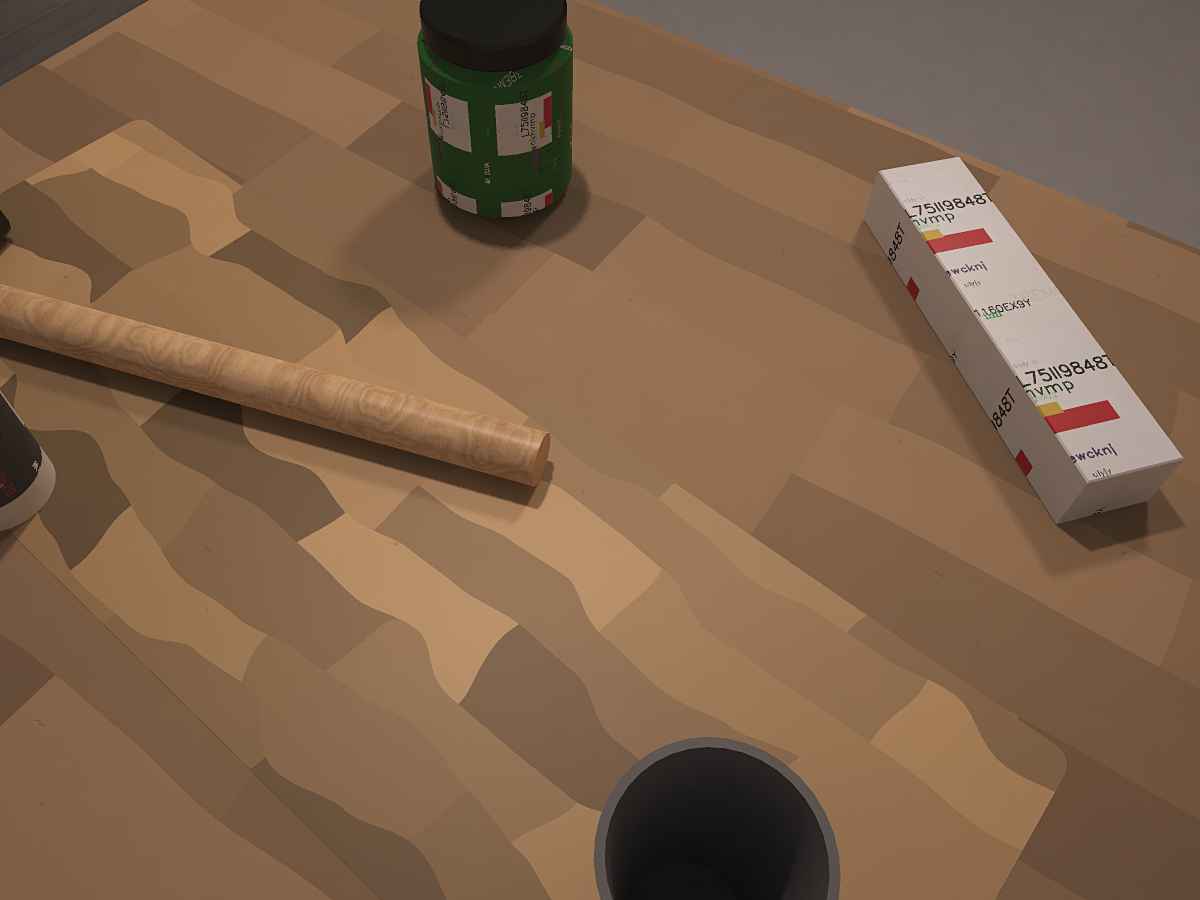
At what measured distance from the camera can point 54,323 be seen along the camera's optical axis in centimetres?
47.5

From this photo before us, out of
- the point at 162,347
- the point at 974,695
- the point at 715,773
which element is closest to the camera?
the point at 715,773

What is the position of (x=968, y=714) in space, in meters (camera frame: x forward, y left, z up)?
(0.404, -0.146, -0.105)

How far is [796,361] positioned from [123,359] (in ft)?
1.049

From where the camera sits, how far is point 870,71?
6.598 feet

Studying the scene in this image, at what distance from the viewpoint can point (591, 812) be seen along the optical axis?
37.8 cm

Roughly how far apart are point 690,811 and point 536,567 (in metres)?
0.137

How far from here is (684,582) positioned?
43.4 centimetres

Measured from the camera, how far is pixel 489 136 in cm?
50.9

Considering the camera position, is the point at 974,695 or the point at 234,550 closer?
the point at 974,695

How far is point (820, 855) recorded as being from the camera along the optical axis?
28.5cm

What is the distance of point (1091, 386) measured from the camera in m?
0.459

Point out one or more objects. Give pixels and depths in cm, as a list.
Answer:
- jar (498, 102): 49.3 cm

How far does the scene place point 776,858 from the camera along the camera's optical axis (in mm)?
318

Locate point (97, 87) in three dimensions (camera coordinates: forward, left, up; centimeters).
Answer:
(61.6, 30.3, 21.9)

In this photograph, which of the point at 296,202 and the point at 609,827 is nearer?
the point at 609,827

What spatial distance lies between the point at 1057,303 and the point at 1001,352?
0.046 metres

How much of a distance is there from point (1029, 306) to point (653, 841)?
1.015ft
